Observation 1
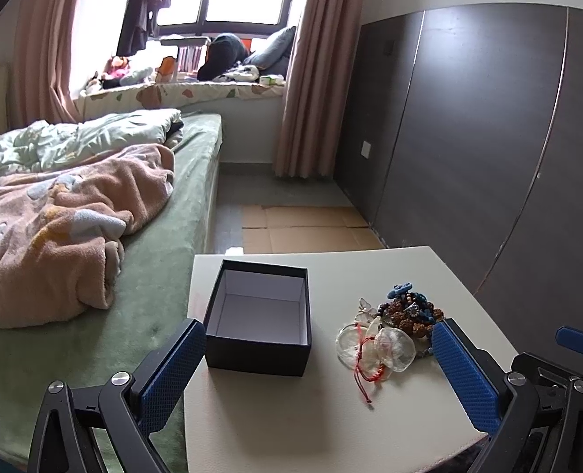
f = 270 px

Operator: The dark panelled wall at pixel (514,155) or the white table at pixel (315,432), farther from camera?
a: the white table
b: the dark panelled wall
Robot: b
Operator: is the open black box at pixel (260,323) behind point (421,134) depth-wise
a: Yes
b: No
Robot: b
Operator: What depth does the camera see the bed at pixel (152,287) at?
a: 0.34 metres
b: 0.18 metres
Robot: a
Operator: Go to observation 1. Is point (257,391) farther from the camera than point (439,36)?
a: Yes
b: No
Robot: b
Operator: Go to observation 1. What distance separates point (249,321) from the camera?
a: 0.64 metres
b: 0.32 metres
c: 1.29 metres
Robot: b
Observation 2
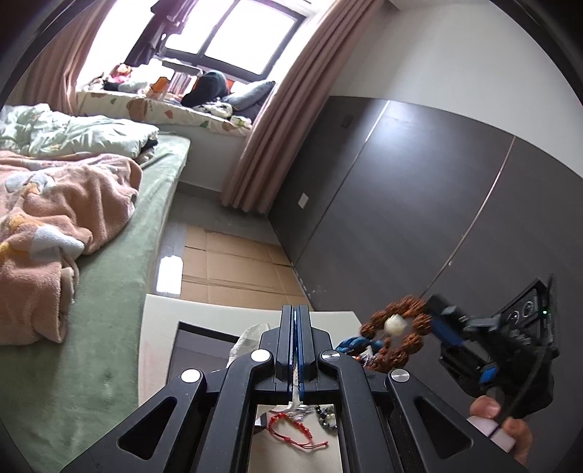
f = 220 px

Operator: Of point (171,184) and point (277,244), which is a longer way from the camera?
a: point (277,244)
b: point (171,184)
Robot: a
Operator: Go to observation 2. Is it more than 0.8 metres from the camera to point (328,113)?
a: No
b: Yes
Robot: b
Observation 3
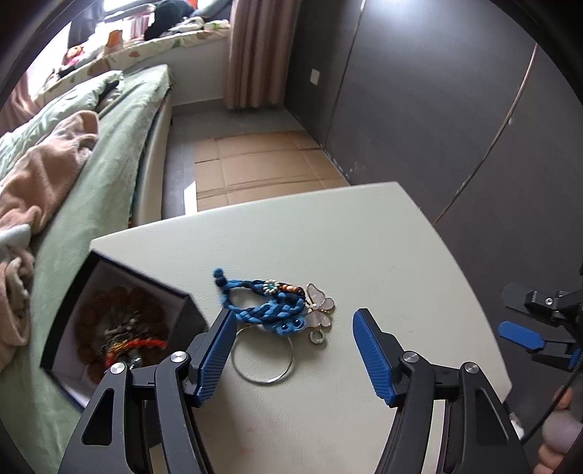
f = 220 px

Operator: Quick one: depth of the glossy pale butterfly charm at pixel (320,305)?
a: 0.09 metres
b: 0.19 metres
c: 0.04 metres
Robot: b
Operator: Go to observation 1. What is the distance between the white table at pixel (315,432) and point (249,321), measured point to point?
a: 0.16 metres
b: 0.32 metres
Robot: a
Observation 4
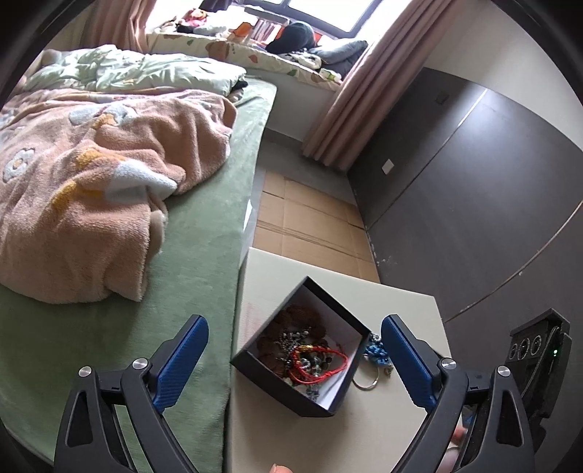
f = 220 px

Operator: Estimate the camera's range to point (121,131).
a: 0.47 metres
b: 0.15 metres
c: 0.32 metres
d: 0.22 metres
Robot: d
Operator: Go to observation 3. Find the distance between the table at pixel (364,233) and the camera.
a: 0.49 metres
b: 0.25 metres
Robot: b
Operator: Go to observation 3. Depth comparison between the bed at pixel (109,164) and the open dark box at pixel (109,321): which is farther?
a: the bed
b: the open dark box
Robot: a
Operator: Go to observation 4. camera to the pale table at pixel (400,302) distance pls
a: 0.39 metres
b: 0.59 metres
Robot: a
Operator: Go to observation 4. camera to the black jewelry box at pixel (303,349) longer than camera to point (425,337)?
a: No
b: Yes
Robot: a
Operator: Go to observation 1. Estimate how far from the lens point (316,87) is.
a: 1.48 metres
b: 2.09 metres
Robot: a
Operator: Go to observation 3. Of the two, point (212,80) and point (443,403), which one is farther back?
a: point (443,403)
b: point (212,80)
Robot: b
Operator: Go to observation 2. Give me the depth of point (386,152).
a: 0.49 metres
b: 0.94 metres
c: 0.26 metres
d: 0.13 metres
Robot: b
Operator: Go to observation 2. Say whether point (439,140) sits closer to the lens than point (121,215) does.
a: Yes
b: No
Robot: b
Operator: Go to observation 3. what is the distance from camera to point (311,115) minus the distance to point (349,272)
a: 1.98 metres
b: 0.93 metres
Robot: b
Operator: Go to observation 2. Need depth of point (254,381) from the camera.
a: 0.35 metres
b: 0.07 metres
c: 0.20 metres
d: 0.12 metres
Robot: b
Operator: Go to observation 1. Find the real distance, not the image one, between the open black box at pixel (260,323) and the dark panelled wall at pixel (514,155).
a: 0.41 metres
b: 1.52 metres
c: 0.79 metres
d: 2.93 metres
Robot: c
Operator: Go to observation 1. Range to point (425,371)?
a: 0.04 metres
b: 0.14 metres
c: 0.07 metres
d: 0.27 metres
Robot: d
